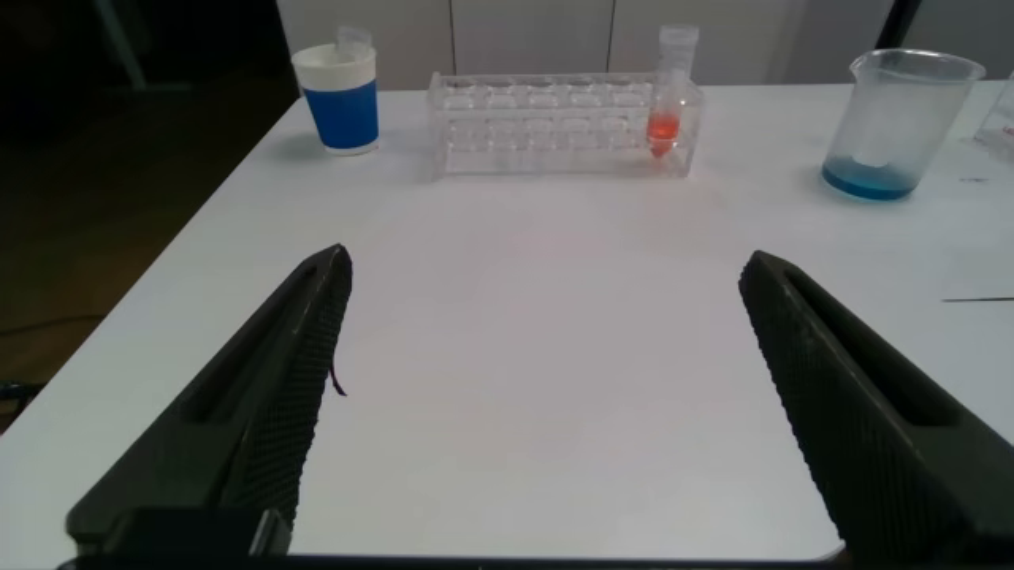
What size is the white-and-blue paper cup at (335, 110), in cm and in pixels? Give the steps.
Actual size ≈ 10.8 cm
Edges: (332, 44), (337, 153)
Size in pixels = sqrt((337 - 332)^2 + (153 - 44)^2) = 109 px
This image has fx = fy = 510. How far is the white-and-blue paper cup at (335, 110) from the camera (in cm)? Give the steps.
Distance = focal length * actual size / size in pixels = 510 * 10.8 / 109 = 50.5 cm
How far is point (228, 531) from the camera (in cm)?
6.1
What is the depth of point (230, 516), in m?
0.062
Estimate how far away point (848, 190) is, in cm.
44.0
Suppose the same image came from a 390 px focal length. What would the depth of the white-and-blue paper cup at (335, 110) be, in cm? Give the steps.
Distance = focal length * actual size / size in pixels = 390 * 10.8 / 109 = 38.6 cm
